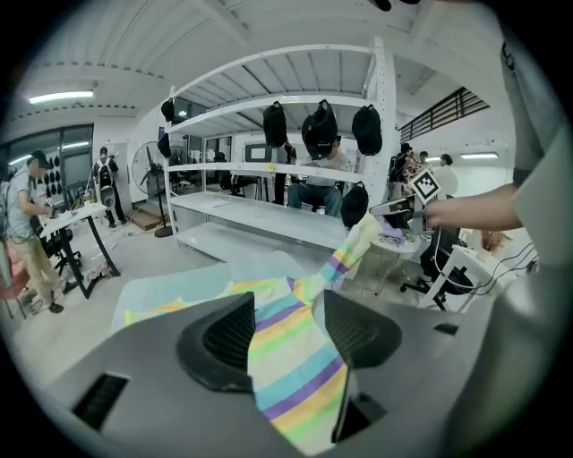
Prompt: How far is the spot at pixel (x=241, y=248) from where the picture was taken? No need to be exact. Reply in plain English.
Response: The depth of the spot at pixel (x=241, y=248) is 1.42 m.

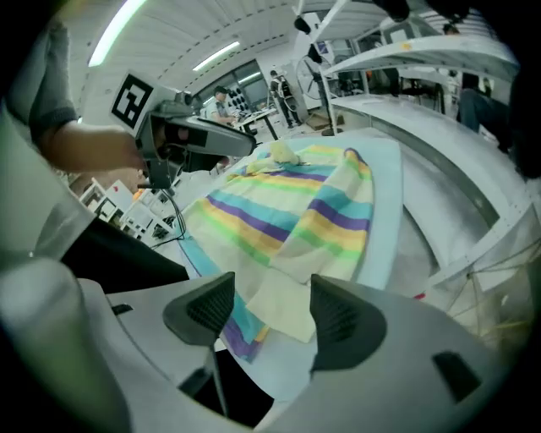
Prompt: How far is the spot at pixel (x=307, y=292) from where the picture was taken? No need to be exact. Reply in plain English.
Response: The depth of the spot at pixel (x=307, y=292) is 0.15 m.

